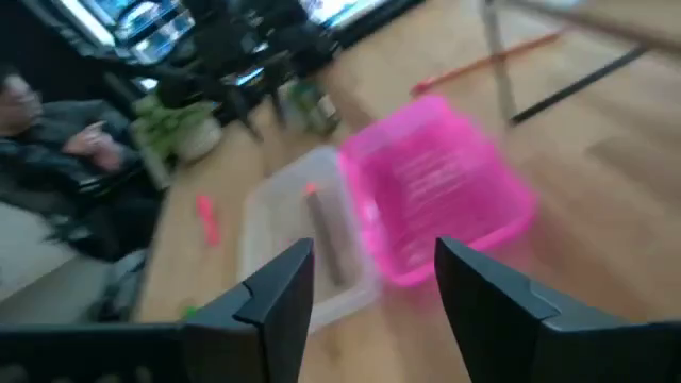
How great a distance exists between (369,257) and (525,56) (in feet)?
1.060

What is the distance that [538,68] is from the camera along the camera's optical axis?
0.396m

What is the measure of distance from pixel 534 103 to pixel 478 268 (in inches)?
13.73

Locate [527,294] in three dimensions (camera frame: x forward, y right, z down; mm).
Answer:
(68, 36, 20)

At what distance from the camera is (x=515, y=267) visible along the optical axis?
26.5cm

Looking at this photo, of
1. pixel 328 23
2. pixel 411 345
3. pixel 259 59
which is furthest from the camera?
pixel 328 23

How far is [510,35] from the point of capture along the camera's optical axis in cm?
46.5

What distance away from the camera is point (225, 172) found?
591mm

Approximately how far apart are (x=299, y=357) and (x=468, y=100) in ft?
1.310

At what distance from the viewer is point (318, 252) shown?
0.361 metres

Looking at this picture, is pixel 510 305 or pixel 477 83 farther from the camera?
pixel 477 83

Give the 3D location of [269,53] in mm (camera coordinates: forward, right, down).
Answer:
(391, -88, -158)

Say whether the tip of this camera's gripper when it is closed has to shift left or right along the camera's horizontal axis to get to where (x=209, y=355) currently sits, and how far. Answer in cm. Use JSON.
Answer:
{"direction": "left", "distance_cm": 2.7}

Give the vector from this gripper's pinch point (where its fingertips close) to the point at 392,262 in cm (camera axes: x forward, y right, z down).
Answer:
(20.3, 3.0, 4.4)

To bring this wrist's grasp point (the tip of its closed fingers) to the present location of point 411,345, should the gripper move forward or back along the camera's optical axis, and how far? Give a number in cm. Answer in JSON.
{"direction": "forward", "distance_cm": 15.5}

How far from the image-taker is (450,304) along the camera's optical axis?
0.093 metres

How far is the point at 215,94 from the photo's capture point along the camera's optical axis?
397 millimetres

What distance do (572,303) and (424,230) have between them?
25.8 cm

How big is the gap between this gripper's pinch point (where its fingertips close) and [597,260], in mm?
215

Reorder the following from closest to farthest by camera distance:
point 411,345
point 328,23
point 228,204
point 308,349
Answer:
point 411,345 < point 308,349 < point 228,204 < point 328,23

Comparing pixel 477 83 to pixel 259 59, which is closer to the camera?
pixel 259 59

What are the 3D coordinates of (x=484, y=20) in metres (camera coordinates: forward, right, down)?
(0.520, 0.209, -0.262)

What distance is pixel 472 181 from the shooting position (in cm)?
33.2

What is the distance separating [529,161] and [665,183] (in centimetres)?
9.8

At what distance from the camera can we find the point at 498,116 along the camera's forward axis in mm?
378

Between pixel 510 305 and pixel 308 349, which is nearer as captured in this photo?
pixel 510 305

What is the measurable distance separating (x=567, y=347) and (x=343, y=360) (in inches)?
10.16
